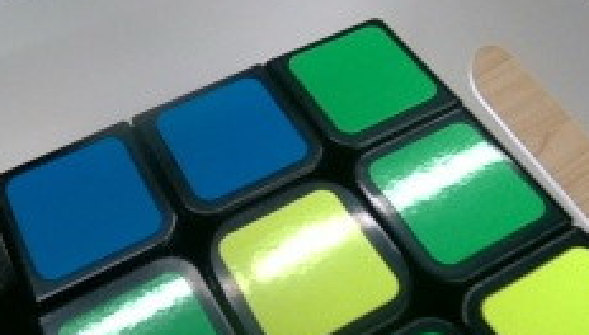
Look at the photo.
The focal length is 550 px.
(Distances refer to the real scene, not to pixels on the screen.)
How far is the point at <77, 244> to the point at <544, 130>? Reply in plain English.
The straight-line distance between the point at <77, 244> and the point at <544, 130> is 13.2 inches.
Let me know the depth of the puzzle cube located at <298, 288>. Reply in plain English.
The distance between the lens and the puzzle cube located at <298, 288> is 2.2 inches.
how far away is the point at <346, 166> from the camera in this shot
Reply in plain English.
The point at <346, 166> appears at a camera distance of 2.5 inches.
is the point at <544, 130> nearer to camera compared to the point at <503, 11>
no
